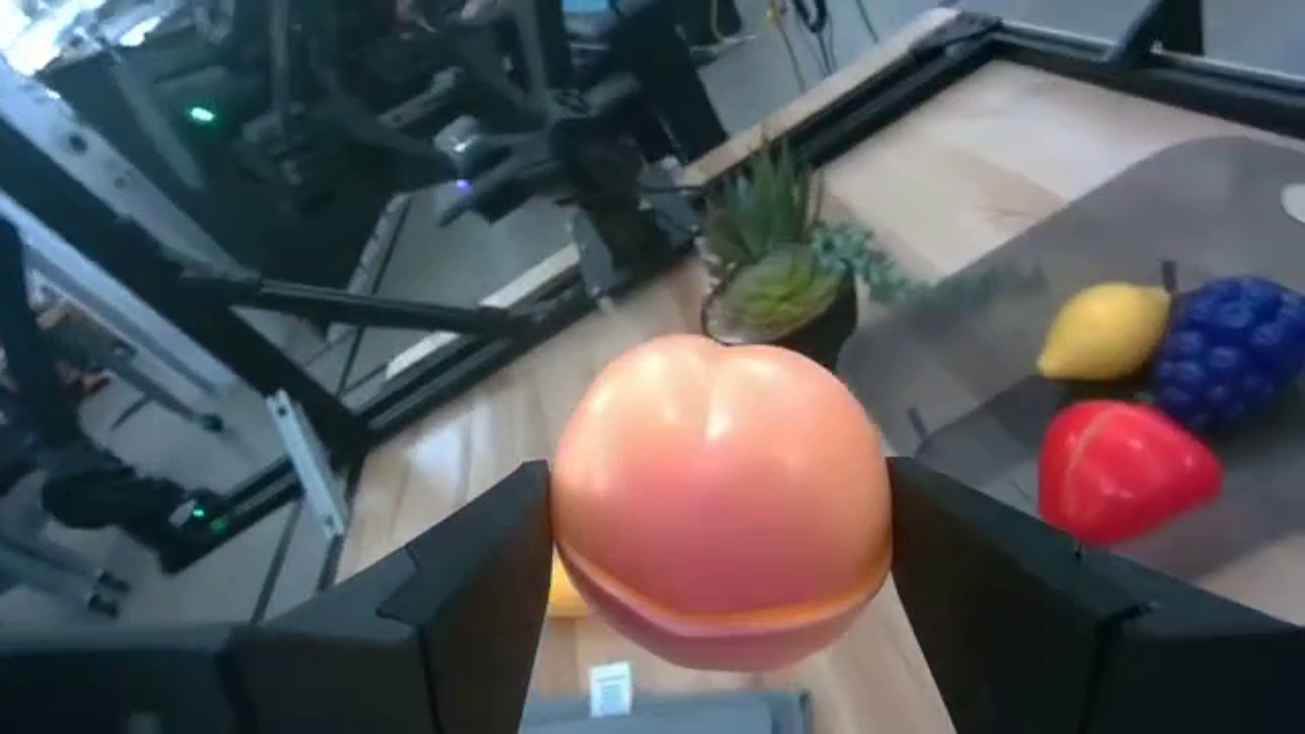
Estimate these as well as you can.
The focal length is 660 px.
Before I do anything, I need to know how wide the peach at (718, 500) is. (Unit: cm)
4.8 centimeters.
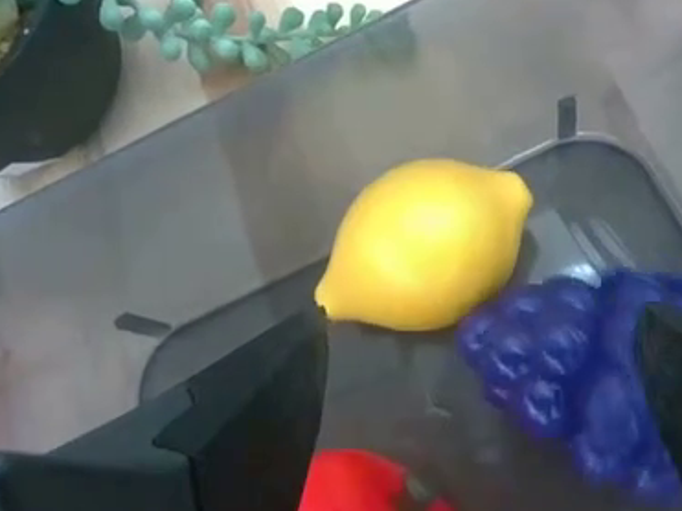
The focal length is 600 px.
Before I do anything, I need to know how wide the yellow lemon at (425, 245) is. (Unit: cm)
4.6 centimeters.
